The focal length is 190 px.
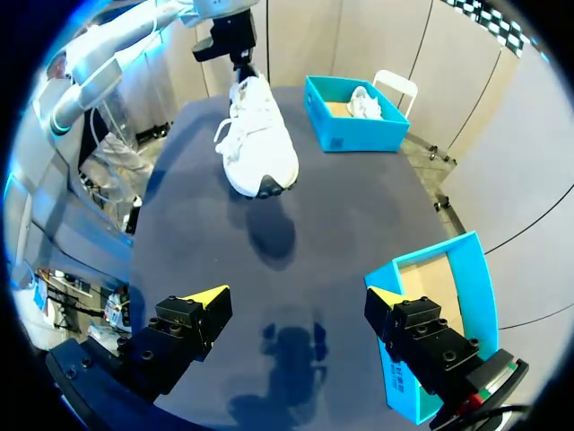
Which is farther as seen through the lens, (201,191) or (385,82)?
(385,82)

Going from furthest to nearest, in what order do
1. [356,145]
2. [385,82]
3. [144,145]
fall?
[144,145] > [385,82] > [356,145]

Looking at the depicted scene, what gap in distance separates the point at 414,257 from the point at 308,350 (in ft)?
0.95

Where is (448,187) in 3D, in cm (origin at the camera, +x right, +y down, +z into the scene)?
(140.0, -31.5, 133.7)

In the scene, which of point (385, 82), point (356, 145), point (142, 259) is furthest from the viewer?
point (385, 82)

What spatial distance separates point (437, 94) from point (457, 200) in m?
1.17

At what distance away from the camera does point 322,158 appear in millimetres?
582

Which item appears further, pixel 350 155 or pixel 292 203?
pixel 350 155

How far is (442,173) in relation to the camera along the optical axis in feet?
5.61

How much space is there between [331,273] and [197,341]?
0.38m

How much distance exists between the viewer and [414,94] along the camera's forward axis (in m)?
1.26

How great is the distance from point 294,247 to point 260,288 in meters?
0.13

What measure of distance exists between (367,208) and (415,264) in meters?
0.21

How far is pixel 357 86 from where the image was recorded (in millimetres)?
688

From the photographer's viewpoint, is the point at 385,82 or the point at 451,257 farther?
the point at 385,82

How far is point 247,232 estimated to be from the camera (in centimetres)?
45.5

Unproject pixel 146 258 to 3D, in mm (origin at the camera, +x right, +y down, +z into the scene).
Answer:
(-432, 105, 399)

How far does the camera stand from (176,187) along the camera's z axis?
510 millimetres

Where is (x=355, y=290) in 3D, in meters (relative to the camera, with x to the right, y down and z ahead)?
(0.130, 0.160, 0.402)

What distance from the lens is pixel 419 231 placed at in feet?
1.57

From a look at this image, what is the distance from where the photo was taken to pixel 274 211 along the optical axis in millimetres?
484

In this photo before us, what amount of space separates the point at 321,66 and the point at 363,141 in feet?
5.07

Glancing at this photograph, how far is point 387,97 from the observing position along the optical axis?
5.222ft
